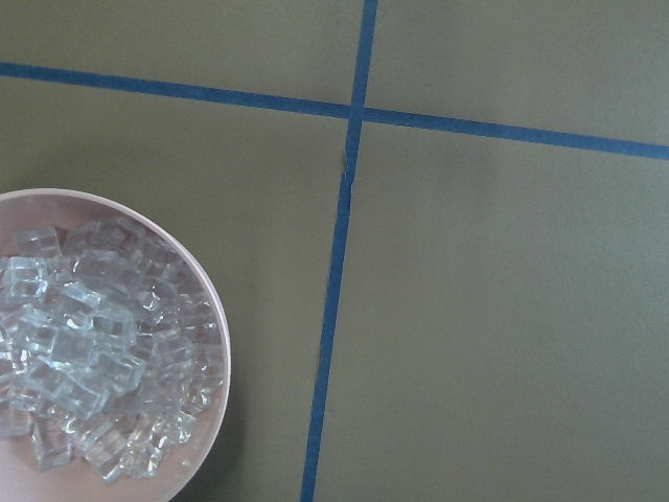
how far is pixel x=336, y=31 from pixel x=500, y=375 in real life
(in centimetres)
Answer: 28.9
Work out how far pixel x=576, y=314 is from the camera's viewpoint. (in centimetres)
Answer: 37.0
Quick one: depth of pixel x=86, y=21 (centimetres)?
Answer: 36.0
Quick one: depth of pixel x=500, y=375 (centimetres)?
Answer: 37.2
